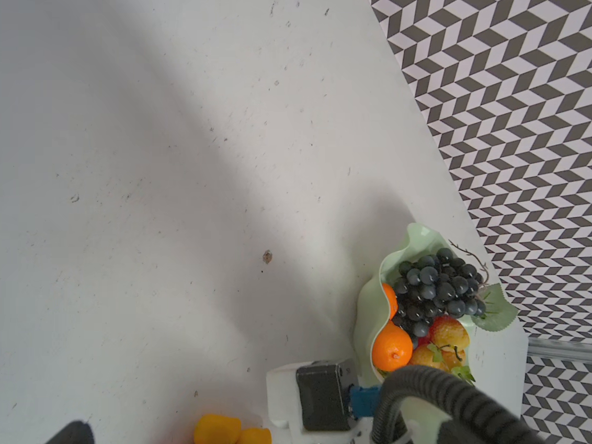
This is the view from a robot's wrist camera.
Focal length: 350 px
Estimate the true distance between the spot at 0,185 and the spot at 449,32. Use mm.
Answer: Approx. 536 millimeters
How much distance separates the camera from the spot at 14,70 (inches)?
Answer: Approx. 7.4 inches
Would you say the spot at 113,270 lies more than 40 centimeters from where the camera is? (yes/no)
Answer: No
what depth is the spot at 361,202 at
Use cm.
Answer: Approx. 44.5 centimeters
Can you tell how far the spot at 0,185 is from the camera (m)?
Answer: Approx. 0.178 meters
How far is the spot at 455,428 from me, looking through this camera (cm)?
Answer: Approx. 8.9 centimeters
